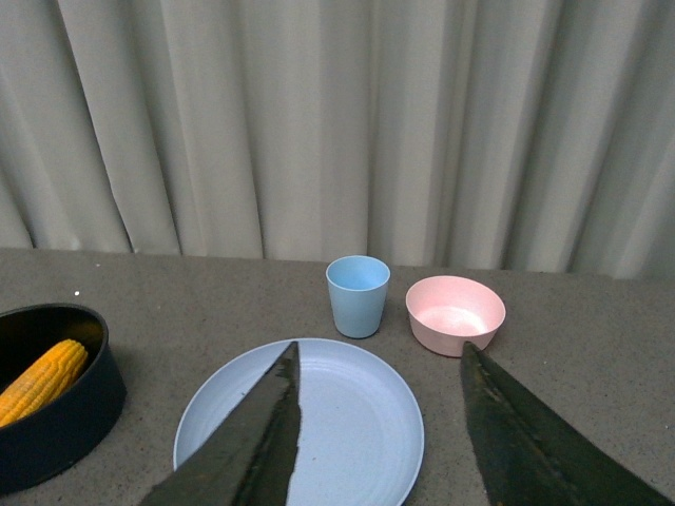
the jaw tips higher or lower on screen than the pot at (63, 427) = Higher
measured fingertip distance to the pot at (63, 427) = 37.7 cm
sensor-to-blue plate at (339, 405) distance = 43.4 cm
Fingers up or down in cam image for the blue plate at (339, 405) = Down
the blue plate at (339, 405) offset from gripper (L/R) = Left: 0.8 cm
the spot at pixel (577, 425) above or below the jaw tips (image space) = Below
